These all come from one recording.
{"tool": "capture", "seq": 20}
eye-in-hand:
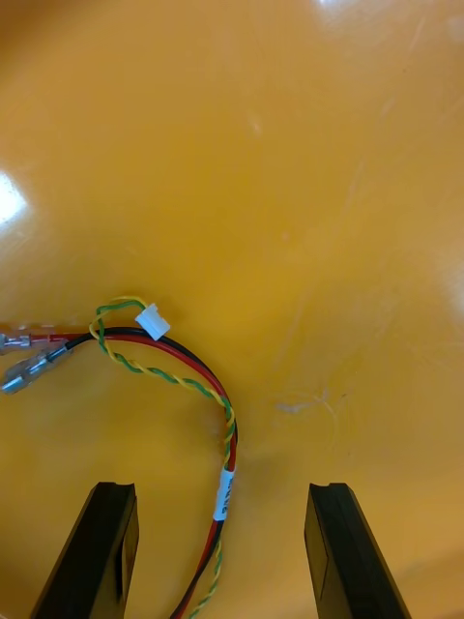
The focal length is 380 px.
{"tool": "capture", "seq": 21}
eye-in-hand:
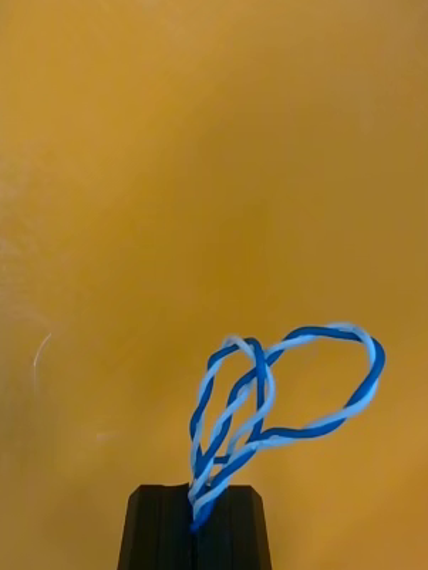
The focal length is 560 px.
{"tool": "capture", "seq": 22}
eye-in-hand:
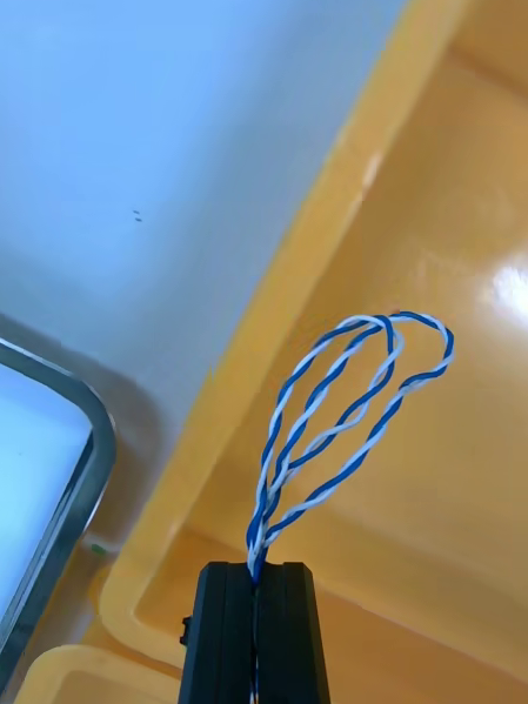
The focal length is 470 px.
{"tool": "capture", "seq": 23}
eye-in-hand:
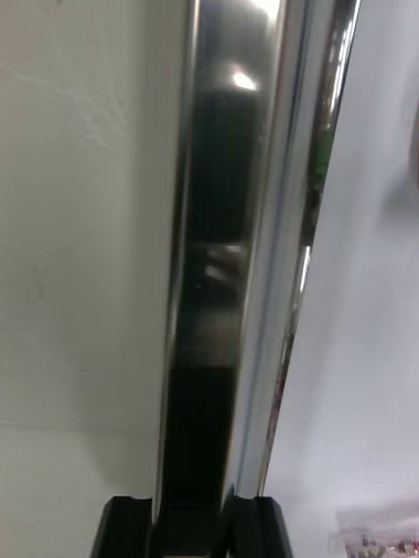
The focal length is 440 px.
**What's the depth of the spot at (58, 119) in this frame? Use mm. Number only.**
81

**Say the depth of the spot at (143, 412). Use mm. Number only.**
100

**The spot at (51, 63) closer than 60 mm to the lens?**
No

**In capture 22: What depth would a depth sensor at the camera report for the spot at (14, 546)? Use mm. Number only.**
268

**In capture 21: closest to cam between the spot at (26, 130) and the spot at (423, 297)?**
spot at (26, 130)

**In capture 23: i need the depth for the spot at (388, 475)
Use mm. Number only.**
106

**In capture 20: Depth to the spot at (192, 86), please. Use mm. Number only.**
85

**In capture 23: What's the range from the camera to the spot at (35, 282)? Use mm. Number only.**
91

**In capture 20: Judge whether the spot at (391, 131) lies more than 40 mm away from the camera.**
Yes

